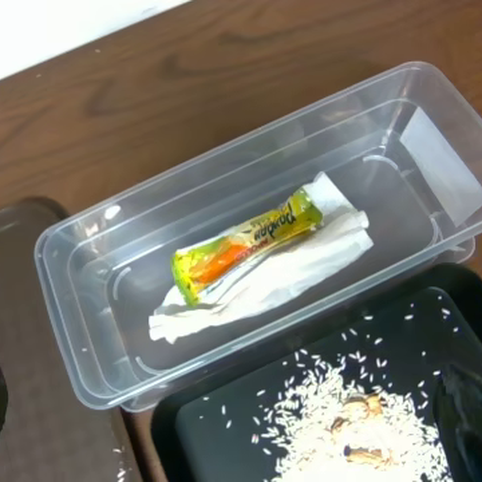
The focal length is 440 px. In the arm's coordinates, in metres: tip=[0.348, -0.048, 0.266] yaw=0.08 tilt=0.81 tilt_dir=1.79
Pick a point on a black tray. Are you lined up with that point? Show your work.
Black tray: at (198, 446)
Spot straight below the gripper: (264, 406)
Error right in the image ≈ -0.053 m
Error up in the image ≈ -0.030 m
Image right, in the arm's axes = (cos(yaw), sin(yaw)) = (cos(0.08), sin(0.08)) = (0.997, 0.080)
Image up, in the arm's axes = (-sin(yaw), cos(yaw)) = (-0.080, 0.997)
Move = error right × image right + error up × image up = -0.053 × (0.997, 0.080) + (-0.030) × (-0.080, 0.997) = (-0.050, -0.034) m
New position = tip + move = (0.348, -0.048) + (-0.050, -0.034) = (0.298, -0.082) m
Distance to move = √((-0.050)² + (-0.034)²) = 0.060 m
Lined up (within 0.02 m)? 0.060 ≥ 0.02, so no
